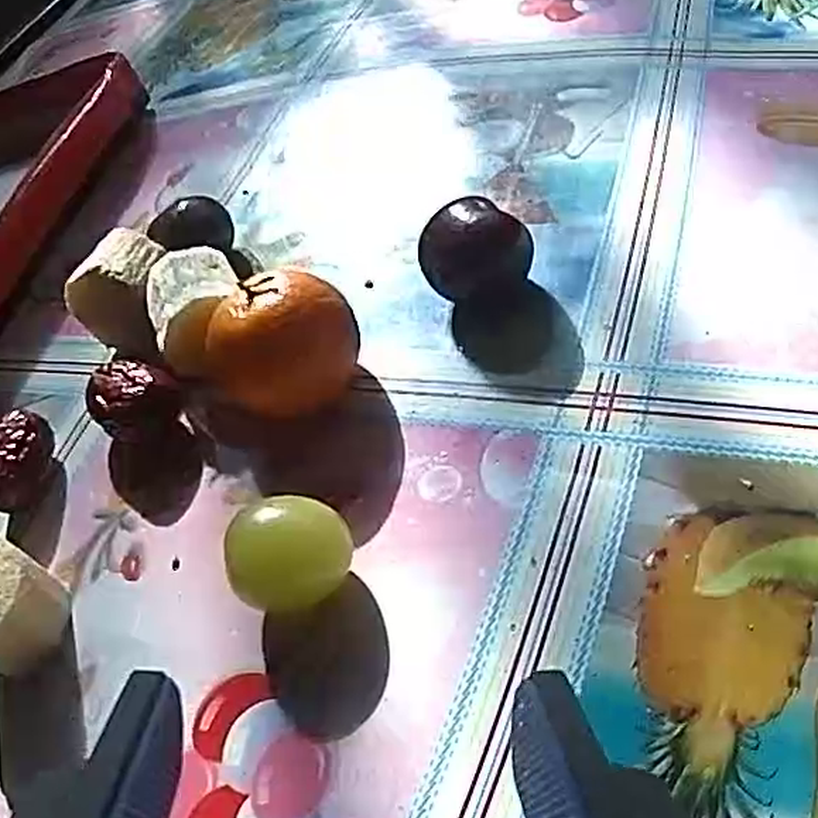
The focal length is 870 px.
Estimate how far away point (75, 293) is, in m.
0.242
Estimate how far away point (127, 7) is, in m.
0.481
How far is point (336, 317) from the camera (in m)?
0.195
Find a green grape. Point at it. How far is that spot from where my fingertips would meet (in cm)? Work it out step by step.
Where the fingertips would meet: pixel (348, 718), depth ≈ 12.9 cm
Green grape: pixel (284, 544), depth ≈ 16.6 cm
Ahead = object depth − fingertip depth = 16.6 − 12.9 = 3.7 cm
Right of the fingertips ≈ -1.2 cm
Down from the fingertips ≈ -2.4 cm
Total distance = √(ahead² + right² + down²) = √(3.7² + (-1.2)² + (-2.4)²) = 4.6 cm
